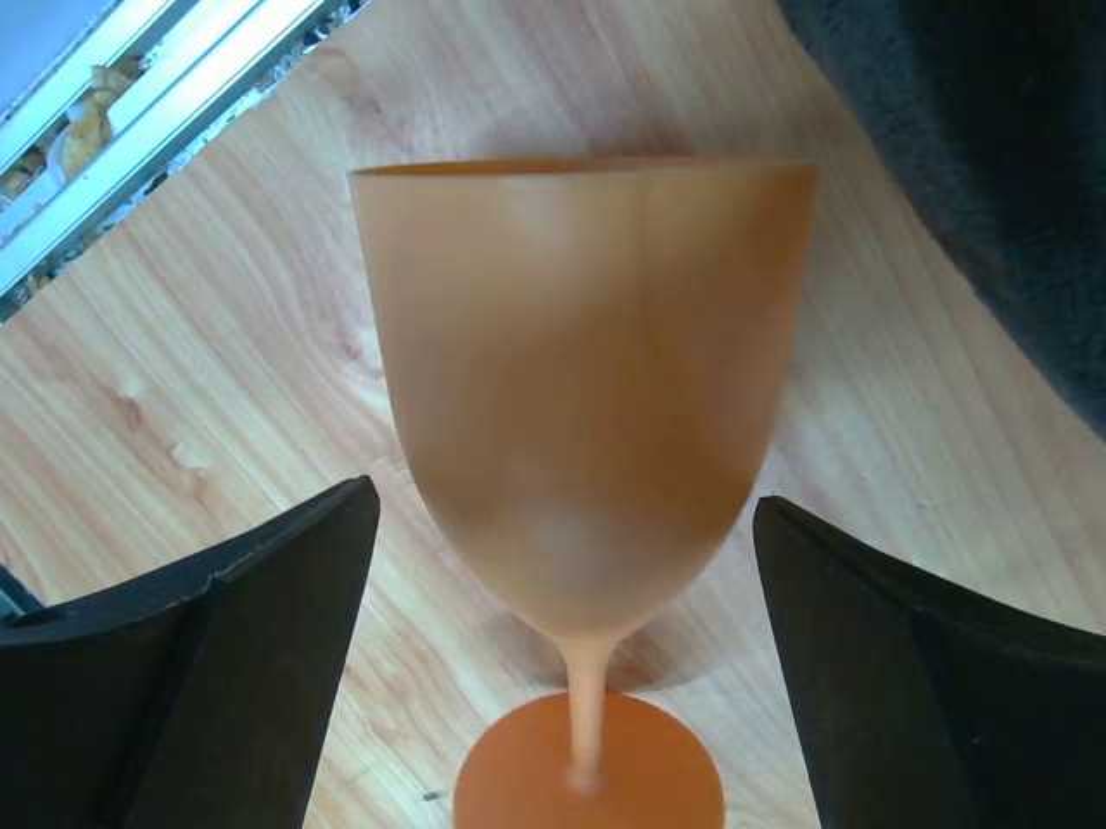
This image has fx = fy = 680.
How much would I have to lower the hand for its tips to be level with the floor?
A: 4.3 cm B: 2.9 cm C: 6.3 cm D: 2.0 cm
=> A
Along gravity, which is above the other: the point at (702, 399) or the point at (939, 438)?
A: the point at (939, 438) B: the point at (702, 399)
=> B
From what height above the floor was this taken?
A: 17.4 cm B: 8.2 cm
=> A
